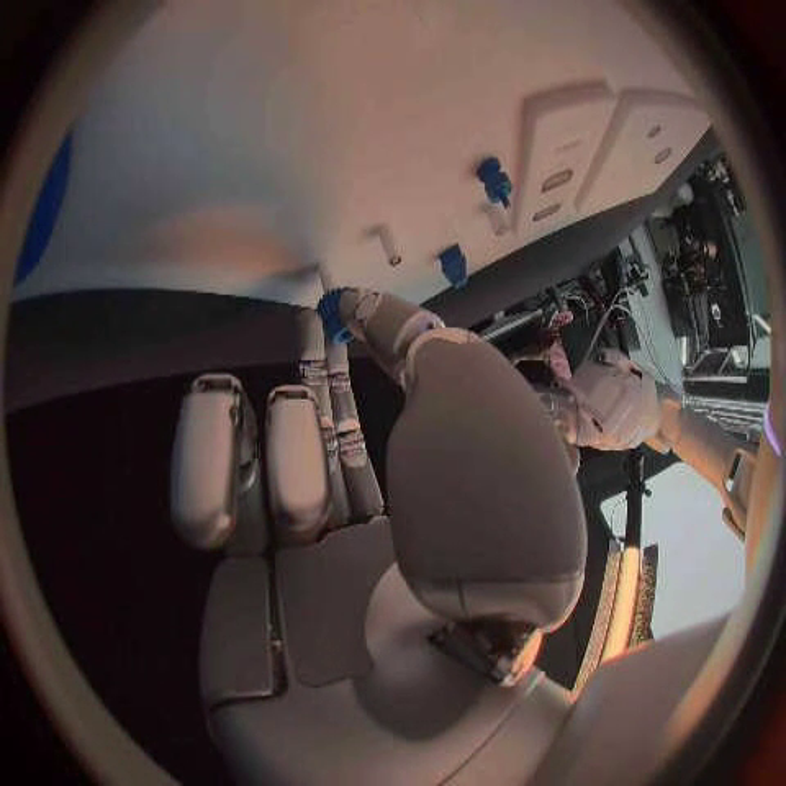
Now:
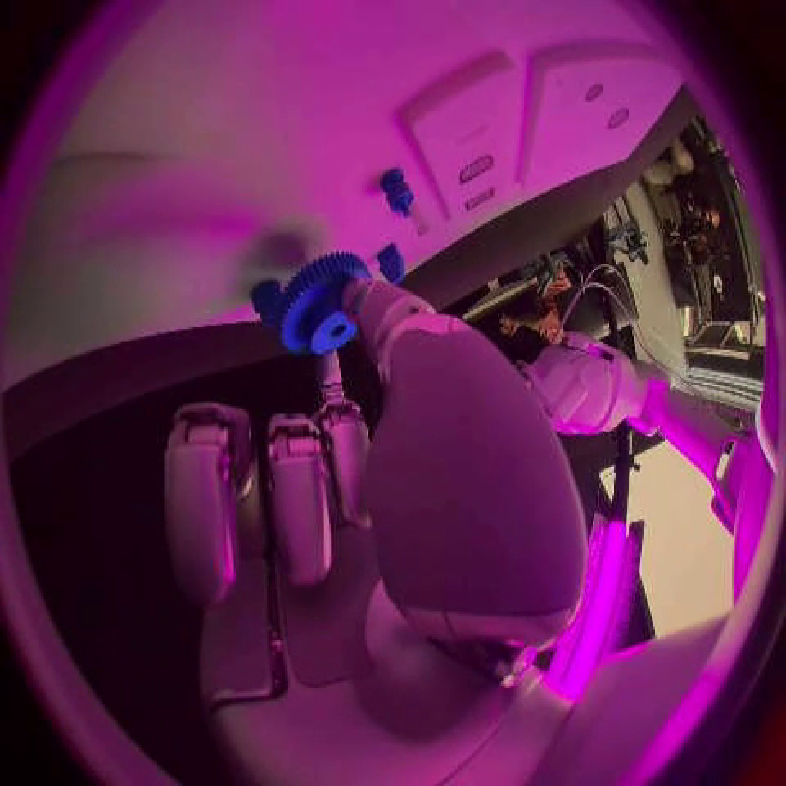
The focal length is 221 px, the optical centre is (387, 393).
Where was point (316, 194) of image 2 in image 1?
[426, 152]
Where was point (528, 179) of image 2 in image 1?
[585, 201]
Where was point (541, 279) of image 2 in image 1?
[545, 310]
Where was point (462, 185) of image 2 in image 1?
[542, 194]
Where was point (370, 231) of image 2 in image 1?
[447, 223]
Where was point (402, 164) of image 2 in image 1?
[502, 156]
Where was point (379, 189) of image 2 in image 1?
[474, 177]
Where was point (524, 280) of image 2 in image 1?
[529, 312]
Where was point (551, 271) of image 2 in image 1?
[556, 302]
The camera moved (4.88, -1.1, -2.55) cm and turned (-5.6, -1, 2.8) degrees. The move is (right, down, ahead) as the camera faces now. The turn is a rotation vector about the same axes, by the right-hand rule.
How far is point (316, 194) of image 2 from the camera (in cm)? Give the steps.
Match in image 1: (426, 152)
Lens distortion: too large to triangulate
Depth ≈ 8.9 cm
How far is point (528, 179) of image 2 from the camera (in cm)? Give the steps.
Match in image 1: (585, 201)
Lens distortion: too large to triangulate
Depth ≈ 12.6 cm
